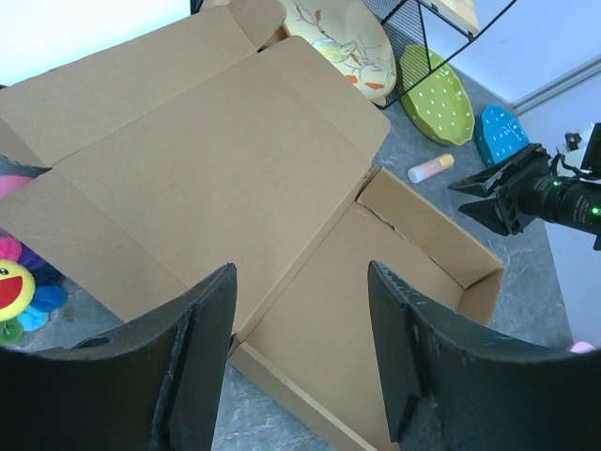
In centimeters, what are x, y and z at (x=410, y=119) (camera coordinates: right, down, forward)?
(17.0, -17.3, 59.4)

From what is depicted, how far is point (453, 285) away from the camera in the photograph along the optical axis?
471mm

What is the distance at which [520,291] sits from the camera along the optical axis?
2.075 ft

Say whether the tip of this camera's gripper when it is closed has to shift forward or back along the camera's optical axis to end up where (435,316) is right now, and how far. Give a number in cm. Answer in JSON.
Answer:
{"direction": "back", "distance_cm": 5.6}

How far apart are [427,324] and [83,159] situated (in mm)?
280

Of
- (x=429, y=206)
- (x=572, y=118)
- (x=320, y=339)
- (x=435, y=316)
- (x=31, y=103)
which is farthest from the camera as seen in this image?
(x=572, y=118)

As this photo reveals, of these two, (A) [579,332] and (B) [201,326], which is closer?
(B) [201,326]

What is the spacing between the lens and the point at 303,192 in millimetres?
358

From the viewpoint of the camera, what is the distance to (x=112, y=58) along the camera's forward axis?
30.7cm

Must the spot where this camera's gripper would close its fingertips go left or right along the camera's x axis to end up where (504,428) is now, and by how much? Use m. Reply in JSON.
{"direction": "right", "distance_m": 0.031}

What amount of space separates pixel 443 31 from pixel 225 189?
61.9 cm

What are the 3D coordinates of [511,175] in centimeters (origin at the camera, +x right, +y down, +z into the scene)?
(26.8, -6.7, 47.6)

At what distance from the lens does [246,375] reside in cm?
31.5

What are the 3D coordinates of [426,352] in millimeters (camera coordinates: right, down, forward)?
(26, 27, 78)

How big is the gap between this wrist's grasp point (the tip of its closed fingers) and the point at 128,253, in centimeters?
16.4

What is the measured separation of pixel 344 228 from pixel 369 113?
0.138 metres

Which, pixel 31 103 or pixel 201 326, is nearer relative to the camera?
pixel 201 326

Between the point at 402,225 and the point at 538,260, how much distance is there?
41.6cm

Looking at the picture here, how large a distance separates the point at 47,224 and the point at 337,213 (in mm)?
258

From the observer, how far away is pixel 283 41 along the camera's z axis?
1.381ft

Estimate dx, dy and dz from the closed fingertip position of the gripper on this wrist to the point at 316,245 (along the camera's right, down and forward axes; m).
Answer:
(0.014, 0.002, 0.252)

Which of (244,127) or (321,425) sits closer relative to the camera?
(321,425)

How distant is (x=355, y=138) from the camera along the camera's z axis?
0.417m

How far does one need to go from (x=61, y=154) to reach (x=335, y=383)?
1.033 feet

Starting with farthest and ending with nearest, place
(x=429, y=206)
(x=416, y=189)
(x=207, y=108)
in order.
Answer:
(x=416, y=189) → (x=429, y=206) → (x=207, y=108)

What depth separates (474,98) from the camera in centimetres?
77.3

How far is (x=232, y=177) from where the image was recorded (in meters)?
0.328
